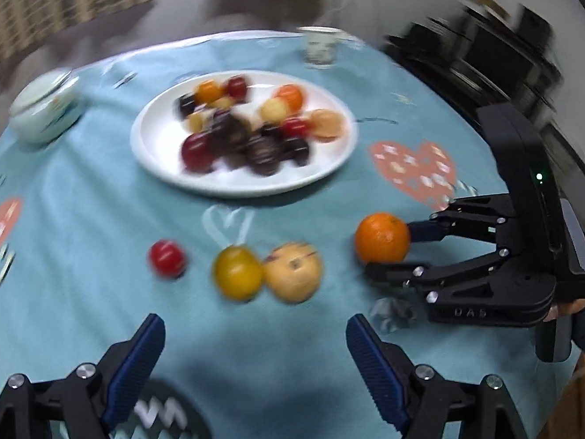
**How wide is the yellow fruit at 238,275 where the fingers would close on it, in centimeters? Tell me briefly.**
The yellow fruit at 238,275 has a width of 3.4 centimeters.

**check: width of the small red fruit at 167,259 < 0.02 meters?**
No

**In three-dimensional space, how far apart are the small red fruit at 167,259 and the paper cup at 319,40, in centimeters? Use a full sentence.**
The estimated distance from the paper cup at 319,40 to the small red fruit at 167,259 is 45.0 centimeters.

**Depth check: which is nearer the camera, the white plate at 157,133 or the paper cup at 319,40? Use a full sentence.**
From the camera's viewpoint, the closer of the white plate at 157,133 and the paper cup at 319,40 is the white plate.

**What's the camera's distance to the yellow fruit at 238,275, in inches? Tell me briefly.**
The depth of the yellow fruit at 238,275 is 7.3 inches.

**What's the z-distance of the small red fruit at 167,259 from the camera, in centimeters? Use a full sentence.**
From where the picture was taken, the small red fruit at 167,259 is about 19.7 centimeters away.

